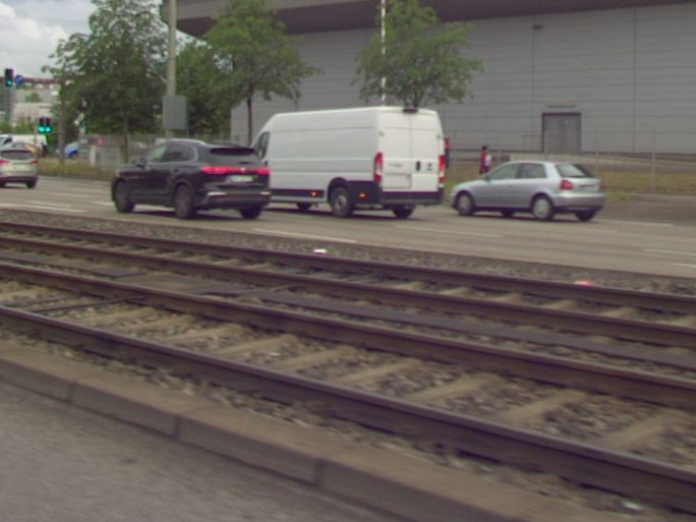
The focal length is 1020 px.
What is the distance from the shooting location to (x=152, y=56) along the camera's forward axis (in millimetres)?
54554

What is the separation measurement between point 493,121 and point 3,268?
45.5 m

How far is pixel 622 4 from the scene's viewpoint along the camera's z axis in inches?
1919

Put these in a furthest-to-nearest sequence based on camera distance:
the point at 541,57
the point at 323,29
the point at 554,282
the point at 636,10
the point at 323,29 → the point at 541,57 → the point at 636,10 → the point at 554,282

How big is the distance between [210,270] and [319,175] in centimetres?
1208

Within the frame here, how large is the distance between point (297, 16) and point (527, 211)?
39457 mm

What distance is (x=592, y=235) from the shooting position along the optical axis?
20568 millimetres

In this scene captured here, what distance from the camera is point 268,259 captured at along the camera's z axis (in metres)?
13.3

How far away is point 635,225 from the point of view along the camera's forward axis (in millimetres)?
22975

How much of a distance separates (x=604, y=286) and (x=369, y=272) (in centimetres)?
276

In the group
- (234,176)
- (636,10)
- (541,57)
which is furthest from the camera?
(541,57)

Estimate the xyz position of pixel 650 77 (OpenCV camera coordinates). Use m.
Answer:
(15.21, -8.85, 49.71)

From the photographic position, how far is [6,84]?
57.7 metres

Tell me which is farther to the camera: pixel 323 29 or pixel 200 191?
pixel 323 29

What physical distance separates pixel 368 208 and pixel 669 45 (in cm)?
3247

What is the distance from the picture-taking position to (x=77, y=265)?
13924 millimetres

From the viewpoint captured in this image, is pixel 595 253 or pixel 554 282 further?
pixel 595 253

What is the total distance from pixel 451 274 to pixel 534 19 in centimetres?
4507

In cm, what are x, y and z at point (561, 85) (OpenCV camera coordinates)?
(1138, -903, 5309)

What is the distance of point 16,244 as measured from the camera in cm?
1733

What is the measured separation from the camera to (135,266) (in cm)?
1285

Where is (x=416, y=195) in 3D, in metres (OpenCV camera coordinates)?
(1.49, -1.37, 21.77)

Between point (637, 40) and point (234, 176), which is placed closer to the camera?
point (234, 176)
